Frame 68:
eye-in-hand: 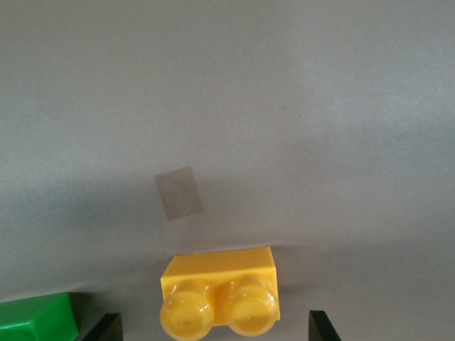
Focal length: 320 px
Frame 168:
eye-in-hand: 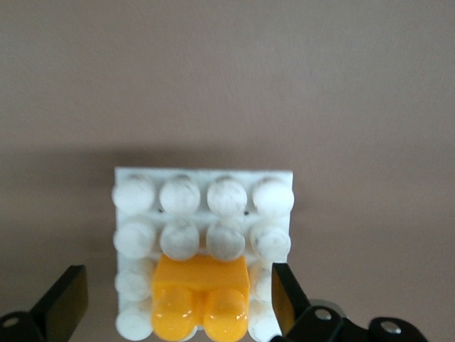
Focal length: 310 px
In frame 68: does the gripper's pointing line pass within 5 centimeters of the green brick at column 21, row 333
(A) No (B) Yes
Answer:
A
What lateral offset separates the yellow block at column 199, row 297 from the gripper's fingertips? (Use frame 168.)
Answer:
1.0 centimeters to the right.
